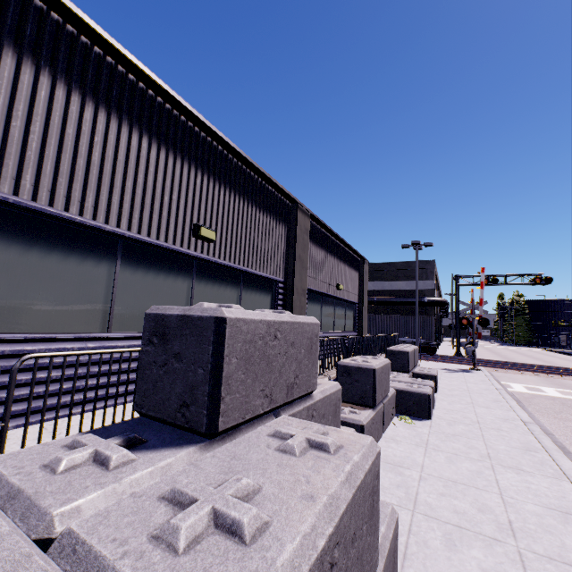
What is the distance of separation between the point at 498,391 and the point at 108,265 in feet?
55.0

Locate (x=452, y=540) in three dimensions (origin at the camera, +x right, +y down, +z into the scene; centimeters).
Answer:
(221, 337, 379)

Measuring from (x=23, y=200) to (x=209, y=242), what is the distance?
9.45 feet

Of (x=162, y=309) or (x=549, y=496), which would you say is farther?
(x=549, y=496)

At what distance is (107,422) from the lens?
11.6ft

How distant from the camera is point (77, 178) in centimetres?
376

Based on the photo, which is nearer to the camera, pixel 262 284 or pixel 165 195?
pixel 165 195

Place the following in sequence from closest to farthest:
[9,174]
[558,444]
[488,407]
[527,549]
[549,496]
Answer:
1. [9,174]
2. [527,549]
3. [549,496]
4. [558,444]
5. [488,407]

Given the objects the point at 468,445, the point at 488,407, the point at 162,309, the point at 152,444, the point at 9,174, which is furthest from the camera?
the point at 488,407

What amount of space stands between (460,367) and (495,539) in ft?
68.7

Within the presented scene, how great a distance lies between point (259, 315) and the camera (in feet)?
8.75

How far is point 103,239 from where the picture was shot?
416 cm

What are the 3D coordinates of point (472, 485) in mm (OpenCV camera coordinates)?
(3365, 3607, 5164)

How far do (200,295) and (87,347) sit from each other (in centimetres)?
224

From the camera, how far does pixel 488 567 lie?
3.38 metres

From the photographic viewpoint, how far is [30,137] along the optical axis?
11.0ft

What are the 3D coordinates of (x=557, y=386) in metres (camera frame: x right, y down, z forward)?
(16.54, 6.13, 17.44)

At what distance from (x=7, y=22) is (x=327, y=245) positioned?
31.9ft

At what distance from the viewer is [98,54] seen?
4.02 meters

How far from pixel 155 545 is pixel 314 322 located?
2.74 meters

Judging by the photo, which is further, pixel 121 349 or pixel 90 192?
pixel 90 192

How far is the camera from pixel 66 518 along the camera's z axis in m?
1.32

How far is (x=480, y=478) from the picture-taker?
214 inches
